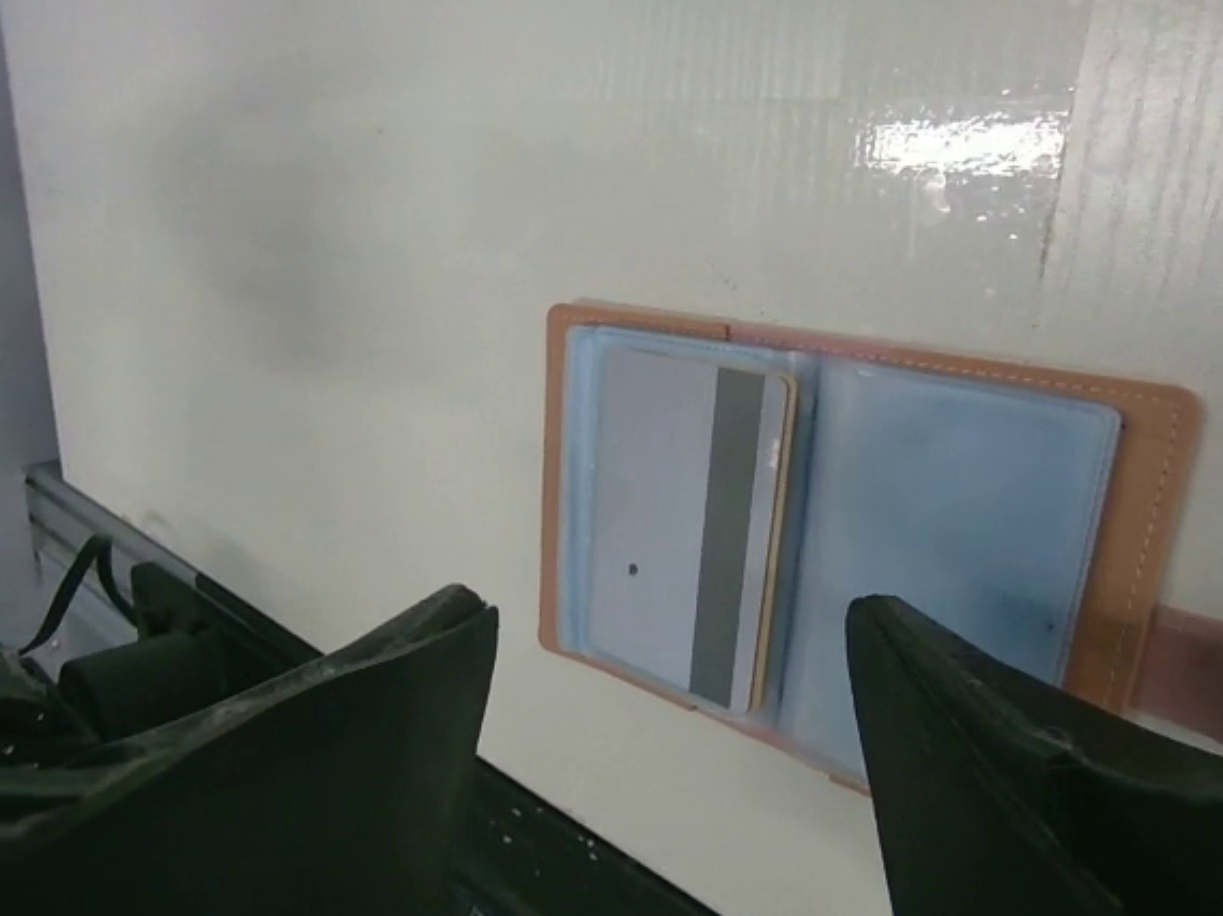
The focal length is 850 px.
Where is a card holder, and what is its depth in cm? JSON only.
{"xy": [953, 487], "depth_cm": 17.5}
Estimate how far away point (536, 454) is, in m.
0.256
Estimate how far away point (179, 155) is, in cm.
36.4
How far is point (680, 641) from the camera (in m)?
0.228
